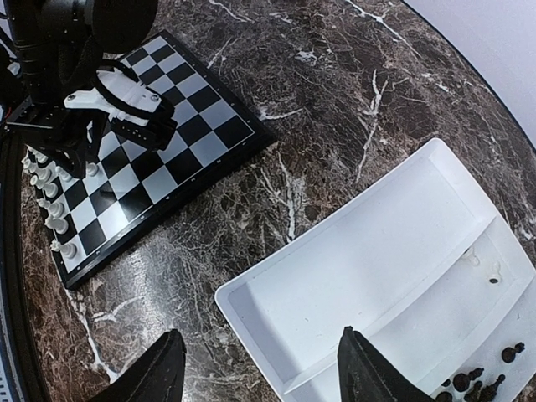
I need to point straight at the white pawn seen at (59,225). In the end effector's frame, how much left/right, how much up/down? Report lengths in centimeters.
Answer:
22.7 cm to the left and 5.2 cm down
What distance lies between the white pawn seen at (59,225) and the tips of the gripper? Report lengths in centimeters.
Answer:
approximately 28.6 cm
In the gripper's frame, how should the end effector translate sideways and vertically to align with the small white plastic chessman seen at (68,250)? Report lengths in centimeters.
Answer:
20.9 cm to the left and 7.3 cm down
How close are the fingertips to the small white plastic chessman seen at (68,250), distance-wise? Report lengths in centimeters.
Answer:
approximately 26.6 cm
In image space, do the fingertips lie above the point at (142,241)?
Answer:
no
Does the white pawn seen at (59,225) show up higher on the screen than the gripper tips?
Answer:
yes
